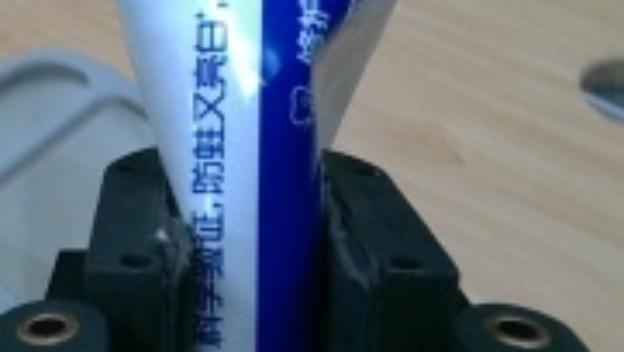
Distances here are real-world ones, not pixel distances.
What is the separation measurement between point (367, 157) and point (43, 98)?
168 mm

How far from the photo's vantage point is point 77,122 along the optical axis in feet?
0.719

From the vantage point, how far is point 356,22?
0.285 feet

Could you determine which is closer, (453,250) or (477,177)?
(453,250)

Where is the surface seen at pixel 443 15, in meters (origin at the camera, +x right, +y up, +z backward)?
(0.069, 0.088, -0.433)

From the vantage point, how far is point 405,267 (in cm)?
8.0

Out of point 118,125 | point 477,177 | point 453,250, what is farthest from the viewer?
point 477,177

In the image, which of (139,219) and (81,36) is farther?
(81,36)

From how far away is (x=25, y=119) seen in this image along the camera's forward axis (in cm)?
23.8

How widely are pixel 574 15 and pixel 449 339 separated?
1.292 ft

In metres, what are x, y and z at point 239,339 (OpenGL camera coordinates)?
(-0.009, -0.019, -0.088)

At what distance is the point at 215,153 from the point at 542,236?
27.3 centimetres

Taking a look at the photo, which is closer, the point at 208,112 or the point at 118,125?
the point at 208,112

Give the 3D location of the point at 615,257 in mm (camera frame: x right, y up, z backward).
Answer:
(121, -33, -329)

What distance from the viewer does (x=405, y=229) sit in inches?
3.39

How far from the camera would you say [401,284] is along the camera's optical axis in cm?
7.7

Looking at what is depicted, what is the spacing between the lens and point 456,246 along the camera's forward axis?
32.9cm

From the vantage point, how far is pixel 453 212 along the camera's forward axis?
342 mm

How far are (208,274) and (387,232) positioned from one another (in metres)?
0.021

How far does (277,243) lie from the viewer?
0.088 m

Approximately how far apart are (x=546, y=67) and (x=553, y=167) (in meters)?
0.069

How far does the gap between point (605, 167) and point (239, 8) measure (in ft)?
1.030

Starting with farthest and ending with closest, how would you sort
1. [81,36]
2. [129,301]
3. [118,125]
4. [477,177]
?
[81,36] → [477,177] → [118,125] → [129,301]
